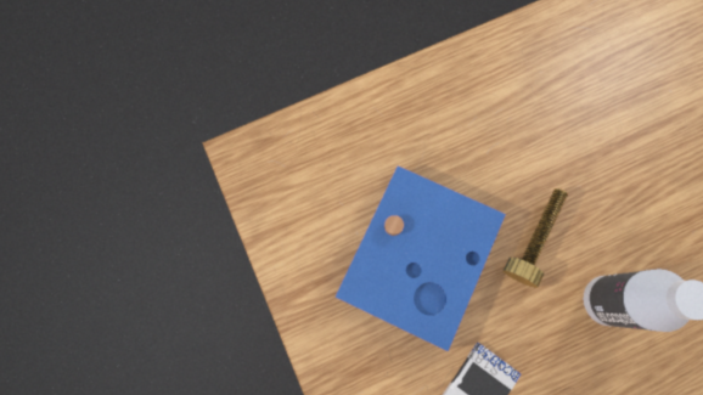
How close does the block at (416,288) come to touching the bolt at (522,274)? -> 2.2 cm.
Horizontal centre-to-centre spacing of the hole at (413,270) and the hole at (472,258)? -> 6.1 cm.
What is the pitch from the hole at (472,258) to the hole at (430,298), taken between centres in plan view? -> 5.9 cm.
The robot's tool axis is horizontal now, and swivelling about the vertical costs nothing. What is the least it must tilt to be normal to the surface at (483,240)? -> 90°.
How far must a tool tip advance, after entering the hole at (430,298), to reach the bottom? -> 0.7 cm.
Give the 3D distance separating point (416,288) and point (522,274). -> 10.6 cm.
